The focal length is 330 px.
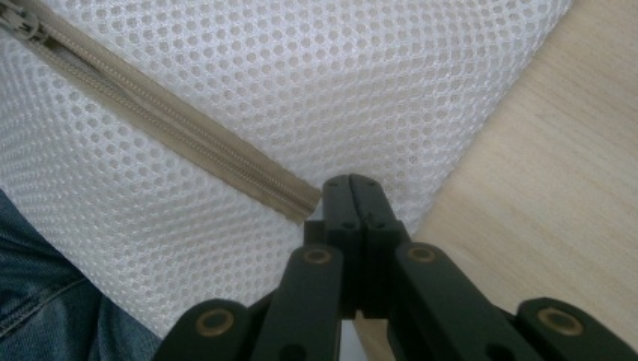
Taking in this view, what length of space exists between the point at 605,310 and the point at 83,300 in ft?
0.89

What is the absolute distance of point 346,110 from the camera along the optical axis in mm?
110

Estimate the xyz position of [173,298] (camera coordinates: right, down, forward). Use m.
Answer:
(-0.047, 0.039, 0.107)

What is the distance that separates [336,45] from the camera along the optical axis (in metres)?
0.11

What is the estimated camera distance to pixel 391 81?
108mm

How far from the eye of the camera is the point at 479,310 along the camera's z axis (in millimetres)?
51

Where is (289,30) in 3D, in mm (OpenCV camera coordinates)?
(-10, -51, 111)

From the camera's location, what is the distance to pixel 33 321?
194mm

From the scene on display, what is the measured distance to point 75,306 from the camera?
207 millimetres

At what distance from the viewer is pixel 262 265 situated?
0.10 metres

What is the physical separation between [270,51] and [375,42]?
0.115 feet

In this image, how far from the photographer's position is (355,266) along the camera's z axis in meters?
0.07

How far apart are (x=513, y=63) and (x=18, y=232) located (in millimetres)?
301

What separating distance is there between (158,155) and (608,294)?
15.1 centimetres

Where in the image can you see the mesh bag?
(300, 91)
